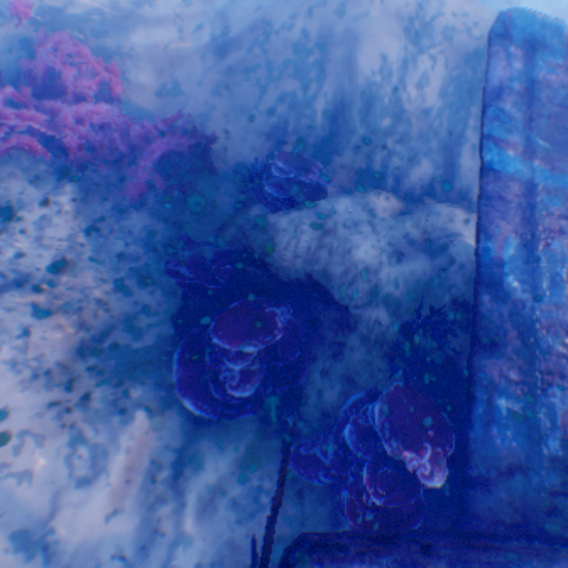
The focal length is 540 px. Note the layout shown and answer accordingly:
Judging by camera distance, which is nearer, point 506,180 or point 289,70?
point 506,180

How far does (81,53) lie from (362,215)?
490 cm

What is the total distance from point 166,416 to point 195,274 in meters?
1.75

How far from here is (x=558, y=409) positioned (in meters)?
5.66

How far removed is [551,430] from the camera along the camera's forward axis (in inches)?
221

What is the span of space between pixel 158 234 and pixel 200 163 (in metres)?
1.34

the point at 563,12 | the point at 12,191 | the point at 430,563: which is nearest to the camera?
the point at 430,563

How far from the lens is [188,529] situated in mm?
5852

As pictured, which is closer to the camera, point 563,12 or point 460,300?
point 460,300

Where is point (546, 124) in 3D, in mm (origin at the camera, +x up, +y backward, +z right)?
(1940, -5960, 3189)

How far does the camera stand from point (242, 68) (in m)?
8.67

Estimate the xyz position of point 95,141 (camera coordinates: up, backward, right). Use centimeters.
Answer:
(203, -792, -255)

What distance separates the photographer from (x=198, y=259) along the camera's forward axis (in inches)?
296

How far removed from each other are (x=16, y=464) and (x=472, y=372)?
4.51 meters

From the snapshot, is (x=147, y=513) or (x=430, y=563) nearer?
(x=430, y=563)

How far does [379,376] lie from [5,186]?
5.44 m

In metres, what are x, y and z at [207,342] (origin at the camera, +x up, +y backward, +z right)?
(-0.63, -6.63, -0.83)

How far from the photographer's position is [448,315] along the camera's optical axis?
6.59 metres

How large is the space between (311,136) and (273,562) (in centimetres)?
568

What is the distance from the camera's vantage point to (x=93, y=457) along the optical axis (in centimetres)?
611

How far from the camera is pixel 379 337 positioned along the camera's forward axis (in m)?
6.56

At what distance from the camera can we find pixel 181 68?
887cm

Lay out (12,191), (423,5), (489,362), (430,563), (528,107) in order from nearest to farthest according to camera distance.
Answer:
1. (430,563)
2. (489,362)
3. (528,107)
4. (12,191)
5. (423,5)
